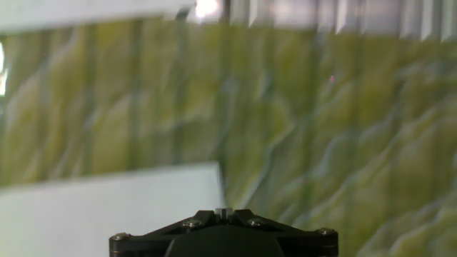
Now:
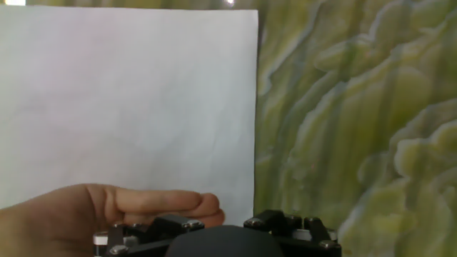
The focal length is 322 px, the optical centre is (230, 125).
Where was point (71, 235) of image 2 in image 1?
out of view
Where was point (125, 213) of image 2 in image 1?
out of view
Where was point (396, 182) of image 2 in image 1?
[418, 212]
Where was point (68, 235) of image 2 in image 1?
out of view
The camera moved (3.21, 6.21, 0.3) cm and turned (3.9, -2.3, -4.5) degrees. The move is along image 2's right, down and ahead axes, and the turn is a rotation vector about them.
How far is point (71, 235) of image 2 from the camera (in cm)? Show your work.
In image 1: out of view, so can't triangulate
Depth ≈ 15.7 cm
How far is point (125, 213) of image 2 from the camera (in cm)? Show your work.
In image 1: out of view, so can't triangulate
Depth ≈ 18.7 cm
